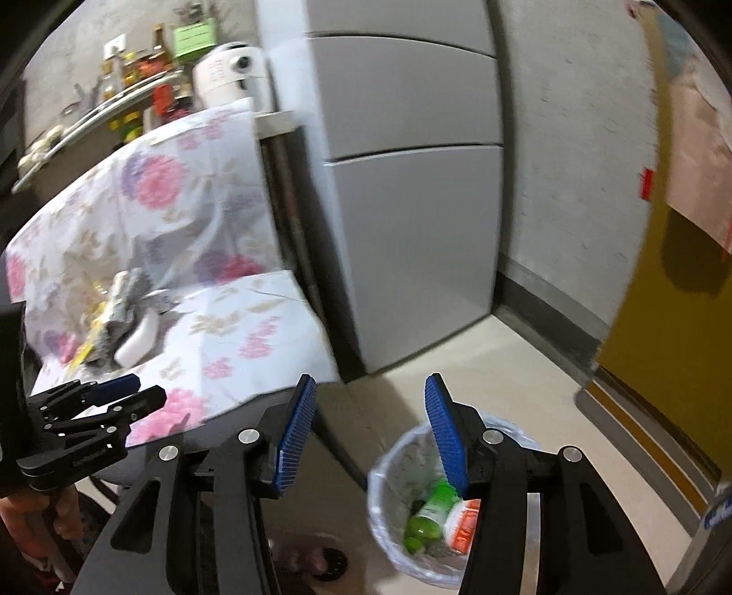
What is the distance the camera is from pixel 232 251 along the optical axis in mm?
494

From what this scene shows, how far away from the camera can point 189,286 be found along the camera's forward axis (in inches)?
19.39

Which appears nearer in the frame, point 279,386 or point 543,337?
point 279,386

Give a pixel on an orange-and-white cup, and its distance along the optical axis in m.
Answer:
(465, 527), 0.360 m

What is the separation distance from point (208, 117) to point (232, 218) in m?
0.22

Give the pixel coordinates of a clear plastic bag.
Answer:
(389, 462)

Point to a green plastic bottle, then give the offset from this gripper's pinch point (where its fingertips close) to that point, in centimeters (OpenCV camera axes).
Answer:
(433,508), offset (11.7, 32.3, 28.6)

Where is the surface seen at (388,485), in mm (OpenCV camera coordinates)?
(29, 247, 348)

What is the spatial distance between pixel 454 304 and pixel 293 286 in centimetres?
57.7

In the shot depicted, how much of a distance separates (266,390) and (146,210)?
444 millimetres

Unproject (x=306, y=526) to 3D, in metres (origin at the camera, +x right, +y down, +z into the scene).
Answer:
(-0.143, 0.499, 0.506)

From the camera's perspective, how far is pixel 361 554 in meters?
0.44

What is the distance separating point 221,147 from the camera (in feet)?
1.32

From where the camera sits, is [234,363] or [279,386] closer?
[279,386]

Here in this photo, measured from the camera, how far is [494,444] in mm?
68

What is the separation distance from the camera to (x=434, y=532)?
0.38 meters

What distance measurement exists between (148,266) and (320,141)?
16.48 inches

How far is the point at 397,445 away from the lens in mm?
385

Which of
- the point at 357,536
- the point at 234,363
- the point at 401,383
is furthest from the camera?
the point at 401,383

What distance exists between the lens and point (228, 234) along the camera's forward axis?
1.555 feet
